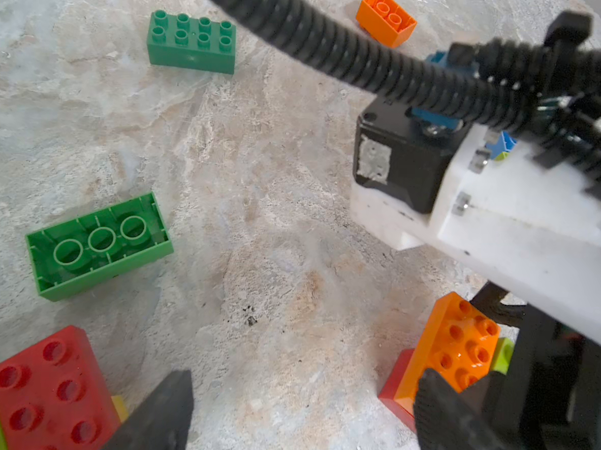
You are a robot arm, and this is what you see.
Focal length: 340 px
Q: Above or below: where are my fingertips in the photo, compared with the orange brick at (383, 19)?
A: The fingertips appear below the orange brick at (383, 19) in the photo.
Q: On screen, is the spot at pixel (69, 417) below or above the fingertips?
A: In the photo, the spot at pixel (69, 417) is below the fingertips.
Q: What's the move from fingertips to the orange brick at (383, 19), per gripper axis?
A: I'd say 7.2 cm to the right, 7.5 cm up and 27.9 cm forward.
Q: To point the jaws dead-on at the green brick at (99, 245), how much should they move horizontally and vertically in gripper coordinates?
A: To center the green brick at (99, 245) on the tool axis, the gripper moves 11.1 cm to the left and 2.2 cm down.
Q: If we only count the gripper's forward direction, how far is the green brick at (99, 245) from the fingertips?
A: 8.9 cm ahead.
